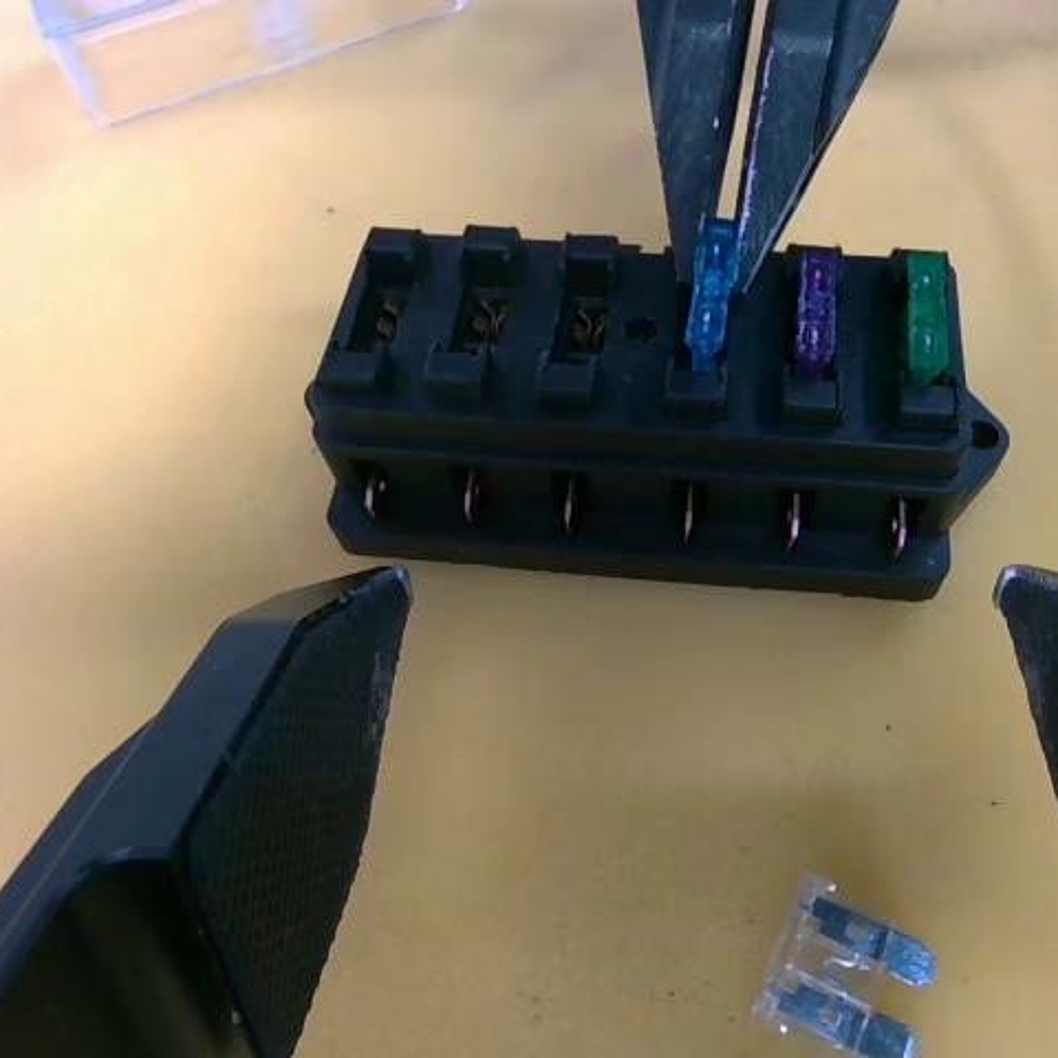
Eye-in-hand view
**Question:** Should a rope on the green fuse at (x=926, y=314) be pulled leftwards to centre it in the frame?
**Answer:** Yes

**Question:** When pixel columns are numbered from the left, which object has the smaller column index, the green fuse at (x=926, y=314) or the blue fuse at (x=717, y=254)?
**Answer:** The blue fuse

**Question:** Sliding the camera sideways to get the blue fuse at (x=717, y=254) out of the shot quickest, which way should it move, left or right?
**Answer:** Left

